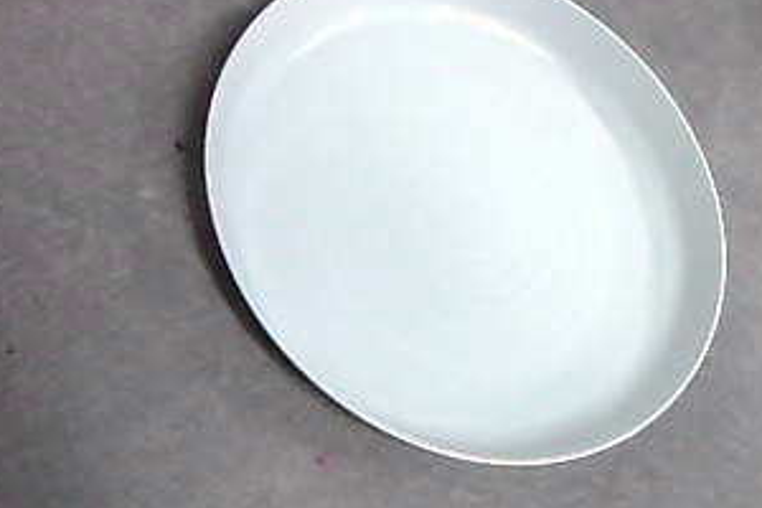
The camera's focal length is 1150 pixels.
- the plate width (real): 18.7 centimetres.
- the plate depth: 39.9 centimetres.
